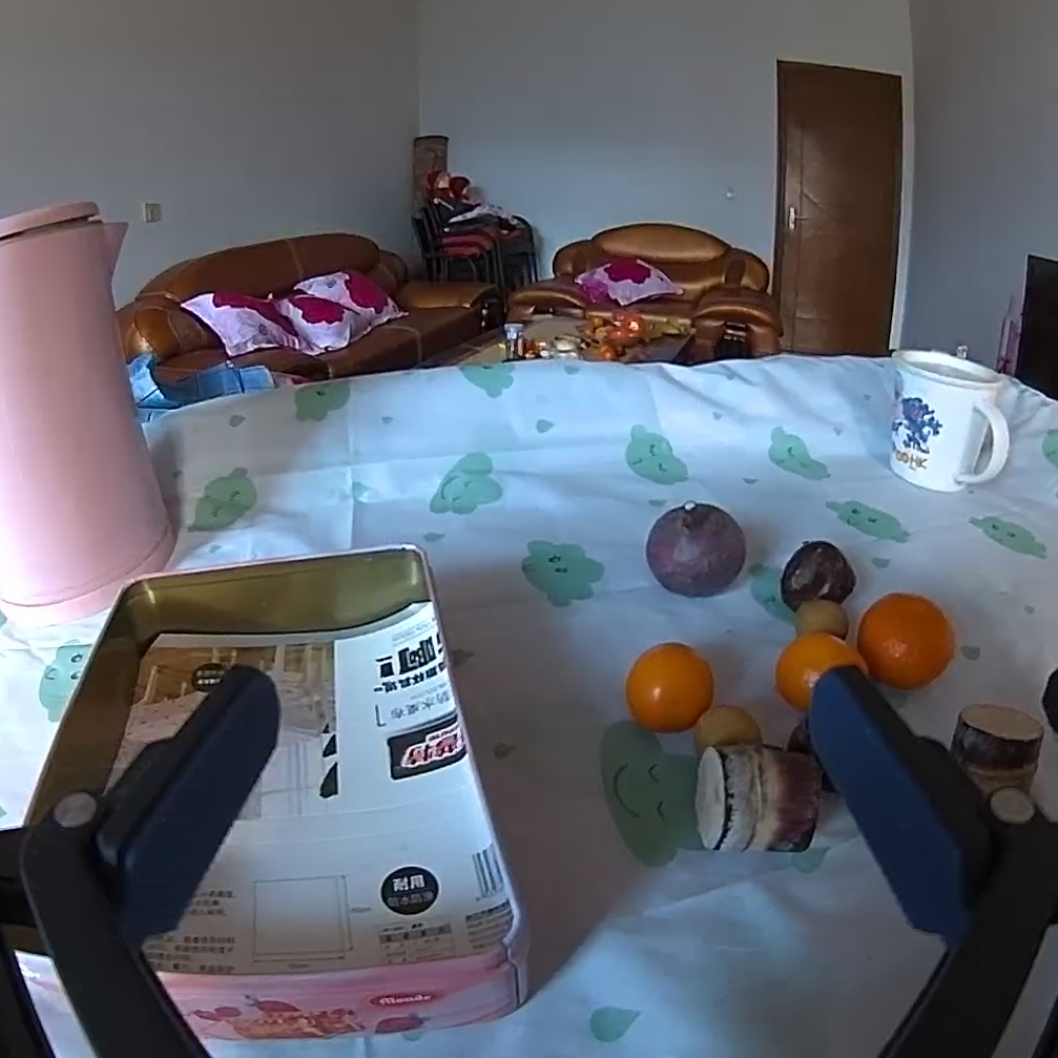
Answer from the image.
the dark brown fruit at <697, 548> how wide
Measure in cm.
5 cm, roughly.
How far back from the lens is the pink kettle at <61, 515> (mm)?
The camera is 287 mm from the pink kettle at <61, 515>.
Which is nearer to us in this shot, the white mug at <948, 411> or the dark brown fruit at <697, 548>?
The dark brown fruit is in front.
